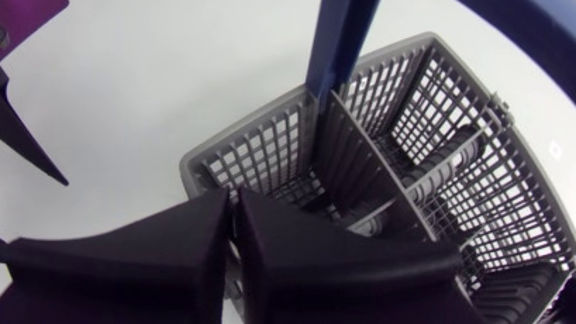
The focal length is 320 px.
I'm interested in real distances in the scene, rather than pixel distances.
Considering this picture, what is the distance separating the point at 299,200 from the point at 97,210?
0.553 feet

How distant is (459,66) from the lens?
15.4 centimetres

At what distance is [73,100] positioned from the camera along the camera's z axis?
0.276m

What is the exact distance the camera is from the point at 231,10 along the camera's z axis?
12.46 inches

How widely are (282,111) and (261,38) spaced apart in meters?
0.187

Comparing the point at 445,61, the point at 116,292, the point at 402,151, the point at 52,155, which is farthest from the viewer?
the point at 52,155

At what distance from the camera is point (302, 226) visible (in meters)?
0.066

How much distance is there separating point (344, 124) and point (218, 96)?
0.528ft

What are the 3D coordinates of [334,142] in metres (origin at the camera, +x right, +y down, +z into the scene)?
(0.024, -0.009, 0.166)

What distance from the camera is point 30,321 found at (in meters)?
0.032

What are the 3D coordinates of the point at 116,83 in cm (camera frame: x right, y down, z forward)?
(-17.3, -7.6, 28.3)

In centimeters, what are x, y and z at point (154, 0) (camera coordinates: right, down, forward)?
(-15.9, -19.4, 32.8)

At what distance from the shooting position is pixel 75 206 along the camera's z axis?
23.6cm

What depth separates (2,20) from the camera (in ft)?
1.101

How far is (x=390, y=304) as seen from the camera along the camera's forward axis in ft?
0.153

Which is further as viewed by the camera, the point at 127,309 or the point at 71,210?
the point at 71,210

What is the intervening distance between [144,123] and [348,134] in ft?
0.652

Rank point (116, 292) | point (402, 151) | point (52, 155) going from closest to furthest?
point (116, 292)
point (402, 151)
point (52, 155)

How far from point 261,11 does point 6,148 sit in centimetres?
32.9

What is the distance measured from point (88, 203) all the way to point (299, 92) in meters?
0.212

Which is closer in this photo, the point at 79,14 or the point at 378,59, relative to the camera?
the point at 378,59

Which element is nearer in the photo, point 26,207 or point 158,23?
point 26,207

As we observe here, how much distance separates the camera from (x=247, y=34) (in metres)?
0.303
